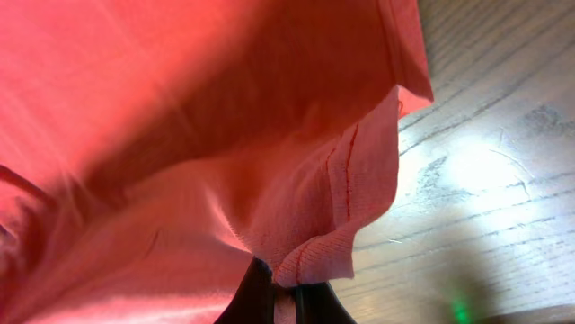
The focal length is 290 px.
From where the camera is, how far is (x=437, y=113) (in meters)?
0.178

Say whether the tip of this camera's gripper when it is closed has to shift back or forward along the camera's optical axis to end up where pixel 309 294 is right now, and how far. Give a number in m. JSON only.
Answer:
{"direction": "back", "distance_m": 0.032}

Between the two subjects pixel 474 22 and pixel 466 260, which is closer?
pixel 474 22

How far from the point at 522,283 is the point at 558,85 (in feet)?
0.535

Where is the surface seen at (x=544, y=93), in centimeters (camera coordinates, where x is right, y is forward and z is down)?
(14.1, 15.7, -3.7)

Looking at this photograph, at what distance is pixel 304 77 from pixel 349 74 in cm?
2.7

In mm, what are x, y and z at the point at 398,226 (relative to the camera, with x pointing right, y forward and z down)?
(91, 233, 52)

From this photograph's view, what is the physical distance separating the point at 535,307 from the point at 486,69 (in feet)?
0.691

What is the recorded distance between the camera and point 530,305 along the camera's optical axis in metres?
0.238

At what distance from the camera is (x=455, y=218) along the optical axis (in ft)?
0.704

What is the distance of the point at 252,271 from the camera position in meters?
0.073

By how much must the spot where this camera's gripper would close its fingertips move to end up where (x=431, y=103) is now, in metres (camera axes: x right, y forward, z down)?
(0.089, 0.081, -0.070)

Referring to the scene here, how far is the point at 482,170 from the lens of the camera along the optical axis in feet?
0.622

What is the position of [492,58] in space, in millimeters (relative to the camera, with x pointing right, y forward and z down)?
(112, 155, -55)

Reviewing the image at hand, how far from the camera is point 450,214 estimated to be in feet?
0.702

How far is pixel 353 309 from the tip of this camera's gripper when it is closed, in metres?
0.257

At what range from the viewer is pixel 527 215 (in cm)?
19.7

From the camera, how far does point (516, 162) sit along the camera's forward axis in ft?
0.592

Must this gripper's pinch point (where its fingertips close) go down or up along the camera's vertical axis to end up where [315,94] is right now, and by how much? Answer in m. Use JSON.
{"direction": "up", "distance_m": 0.077}

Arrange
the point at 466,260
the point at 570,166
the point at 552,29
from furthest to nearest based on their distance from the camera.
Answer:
the point at 466,260, the point at 570,166, the point at 552,29

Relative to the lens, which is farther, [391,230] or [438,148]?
[391,230]

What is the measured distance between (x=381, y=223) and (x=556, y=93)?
0.137 meters

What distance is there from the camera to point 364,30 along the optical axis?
0.533ft

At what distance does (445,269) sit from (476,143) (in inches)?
4.75

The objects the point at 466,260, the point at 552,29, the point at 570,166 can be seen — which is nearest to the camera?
the point at 552,29

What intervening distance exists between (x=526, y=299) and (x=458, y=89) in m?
0.194
